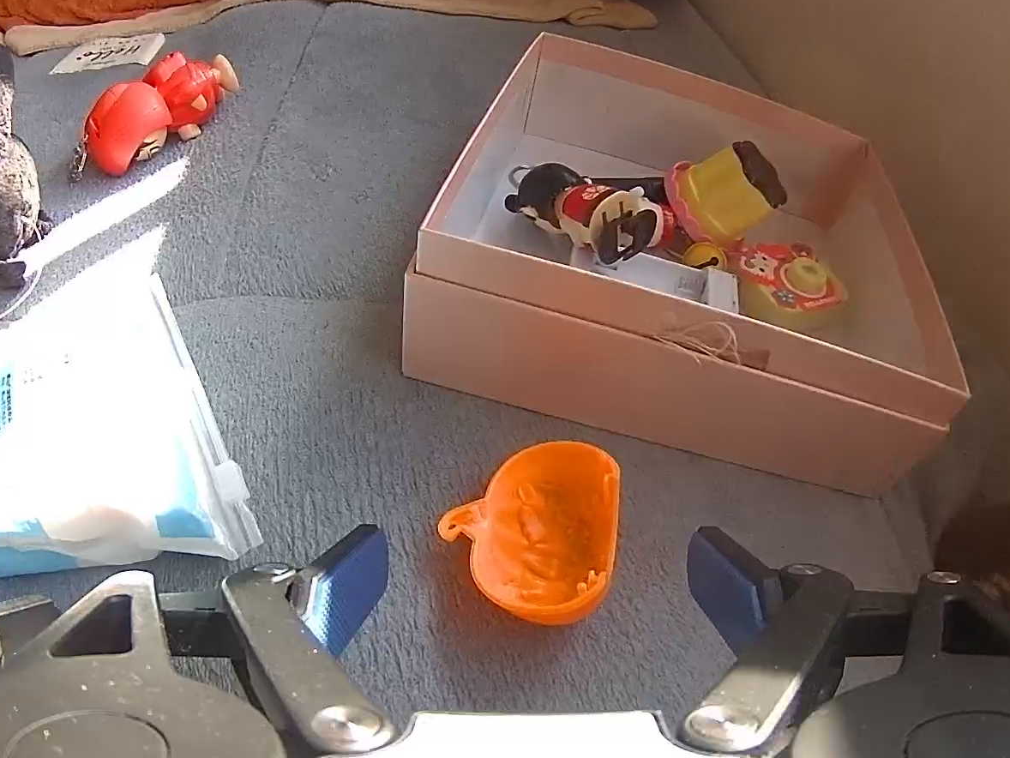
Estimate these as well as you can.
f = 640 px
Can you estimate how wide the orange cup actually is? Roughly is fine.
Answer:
roughly 0.05 m
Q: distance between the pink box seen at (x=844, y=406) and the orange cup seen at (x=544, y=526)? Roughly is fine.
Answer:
roughly 0.11 m
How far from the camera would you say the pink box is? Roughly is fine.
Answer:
roughly 0.20 m
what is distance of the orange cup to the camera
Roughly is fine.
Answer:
roughly 0.19 m
